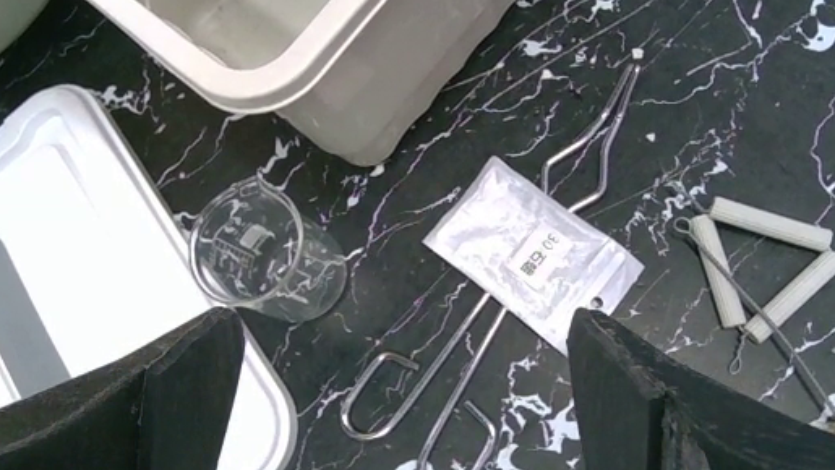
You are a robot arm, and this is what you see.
Operator: State the lateral offset of the white sachet located at <532, 252> with respect to the gripper tips. I need it in cm.
Robot: right: 5.7
Operator: Approach-axis distance from fingertips to the white sachet located at <532, 252>, please. I need it in cm. Number only.
Robot: 13.7
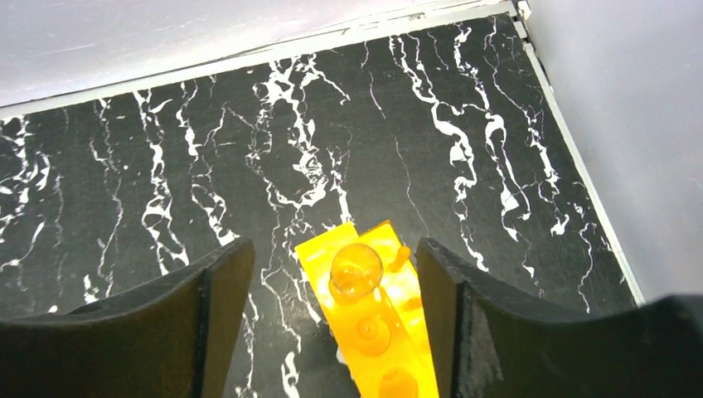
Operator: State the lateral offset of the rack located at <390, 348> with respect to the gripper tips. I need it in cm.
Robot: right: 2.9
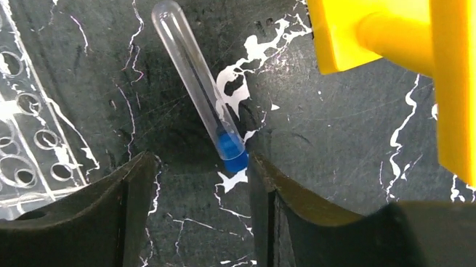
Operator: State the lateral offset of the yellow tube rack located at <416, 39> with respect to the gripper tips. I need it in cm.
Robot: right: 6.6
